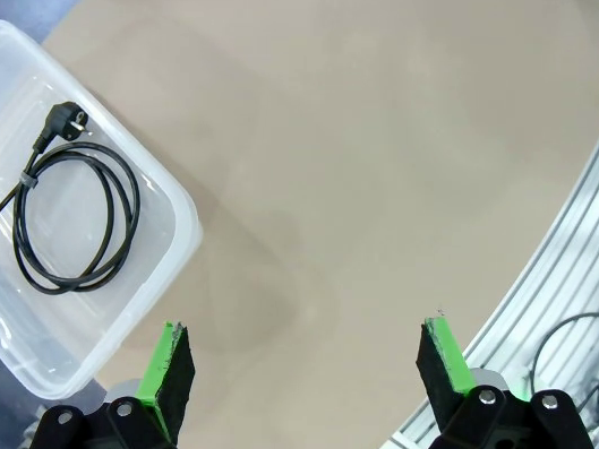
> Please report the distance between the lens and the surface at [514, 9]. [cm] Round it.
It's about 39 cm away.
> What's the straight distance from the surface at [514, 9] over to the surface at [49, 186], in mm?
Around 560 mm, point to point.
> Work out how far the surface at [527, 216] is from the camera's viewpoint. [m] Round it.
Roughly 0.37 m.
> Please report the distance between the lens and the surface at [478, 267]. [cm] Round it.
That's 37 cm.
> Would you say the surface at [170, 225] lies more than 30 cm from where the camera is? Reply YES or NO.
YES
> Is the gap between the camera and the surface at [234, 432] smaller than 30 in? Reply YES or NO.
YES
